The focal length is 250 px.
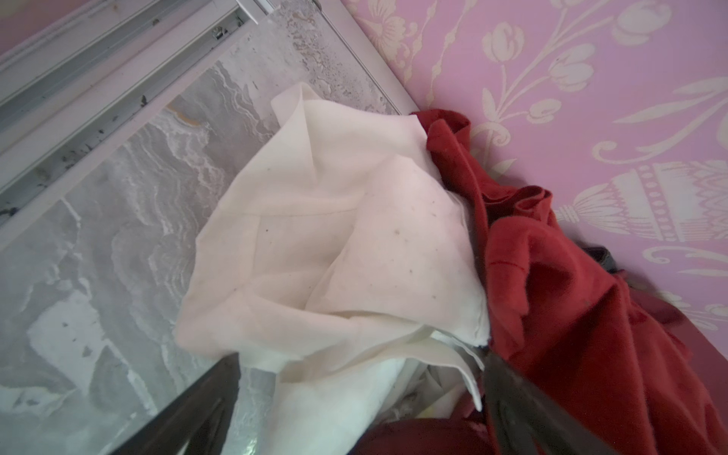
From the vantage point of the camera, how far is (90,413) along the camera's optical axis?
105 millimetres

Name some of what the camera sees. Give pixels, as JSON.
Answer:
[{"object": "cloth", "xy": [334, 236]}]

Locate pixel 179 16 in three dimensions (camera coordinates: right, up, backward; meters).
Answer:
(-0.104, 0.110, -0.145)

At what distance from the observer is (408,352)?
0.348 ft

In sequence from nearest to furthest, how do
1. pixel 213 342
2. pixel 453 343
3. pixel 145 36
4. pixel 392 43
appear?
1. pixel 213 342
2. pixel 453 343
3. pixel 145 36
4. pixel 392 43

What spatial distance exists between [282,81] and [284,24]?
33 mm

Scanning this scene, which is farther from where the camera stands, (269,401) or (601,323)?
(269,401)

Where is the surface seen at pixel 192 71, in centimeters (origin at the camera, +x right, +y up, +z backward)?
(-8.6, 7.2, -13.0)

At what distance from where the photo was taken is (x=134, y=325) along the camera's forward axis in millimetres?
113

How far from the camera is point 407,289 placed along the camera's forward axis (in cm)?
10.2

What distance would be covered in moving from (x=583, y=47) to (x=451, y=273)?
148 mm

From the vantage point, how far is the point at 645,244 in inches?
8.52

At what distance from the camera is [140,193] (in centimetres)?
11.6

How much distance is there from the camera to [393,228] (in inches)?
4.11

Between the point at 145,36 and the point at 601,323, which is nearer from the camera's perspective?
the point at 601,323

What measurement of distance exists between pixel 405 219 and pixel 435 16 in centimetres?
15.0

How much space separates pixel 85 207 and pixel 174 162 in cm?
3.7

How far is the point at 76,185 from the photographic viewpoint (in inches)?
4.16
